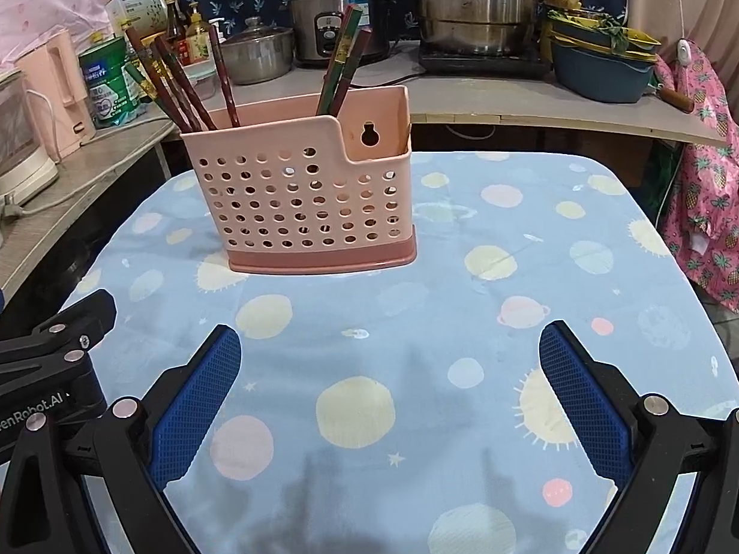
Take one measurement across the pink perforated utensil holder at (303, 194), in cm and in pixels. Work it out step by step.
Physical size ≈ 15.8 cm
Opposite edges: (293, 97), (312, 273)
Apparent size = √((312 - 293)² + (273 - 97)²) = 177 px
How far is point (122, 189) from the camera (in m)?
0.540
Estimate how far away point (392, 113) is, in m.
0.309
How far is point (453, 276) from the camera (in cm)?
31.6
